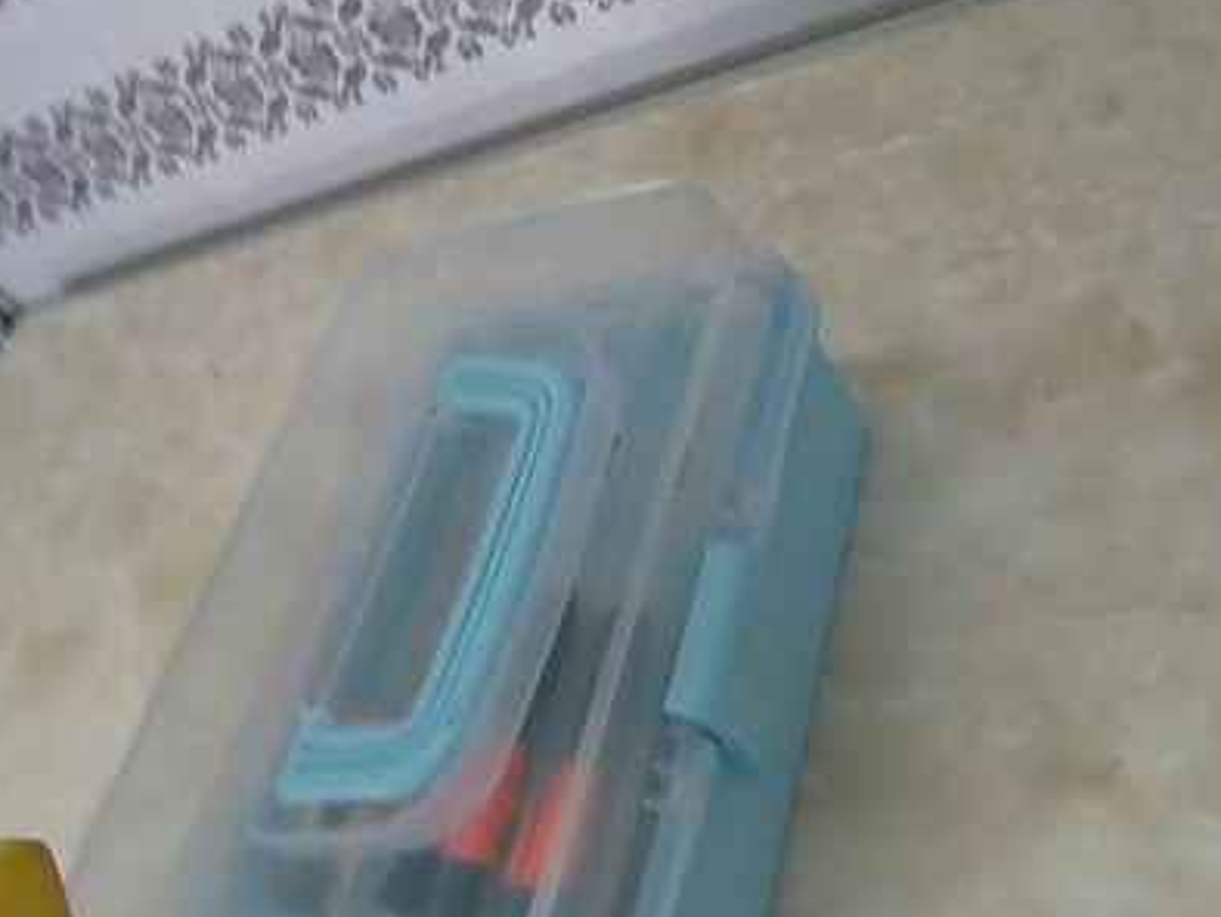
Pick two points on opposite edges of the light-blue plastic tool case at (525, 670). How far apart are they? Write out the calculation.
Actual size ≈ 18.2 cm
Opposite edges: (198, 604), (805, 727)
Apparent size = √((805 - 198)² + (727 - 604)²) = 619 px
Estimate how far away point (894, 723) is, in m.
0.363
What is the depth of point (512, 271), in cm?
37.6
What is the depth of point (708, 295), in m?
0.355
